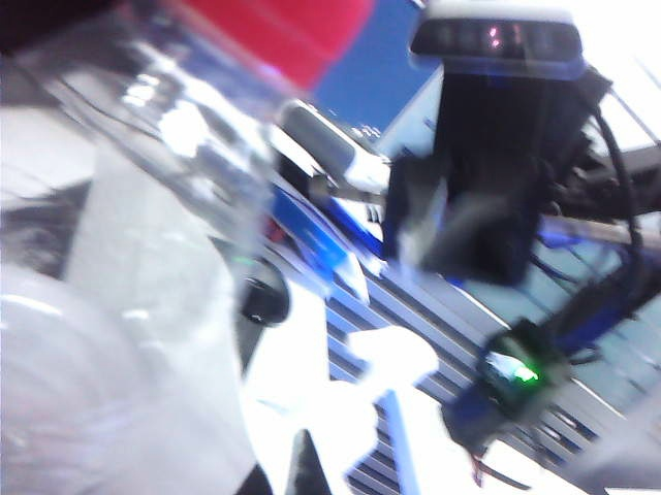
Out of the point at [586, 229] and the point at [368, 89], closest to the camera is the point at [586, 229].
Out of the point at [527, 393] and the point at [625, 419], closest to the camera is the point at [527, 393].
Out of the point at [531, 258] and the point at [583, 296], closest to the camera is the point at [531, 258].
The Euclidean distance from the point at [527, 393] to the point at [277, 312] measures 10.1 in.
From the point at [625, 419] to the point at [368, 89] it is 38.7 in.
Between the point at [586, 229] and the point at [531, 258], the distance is 1.2 in.
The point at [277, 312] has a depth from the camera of 17.1 in.
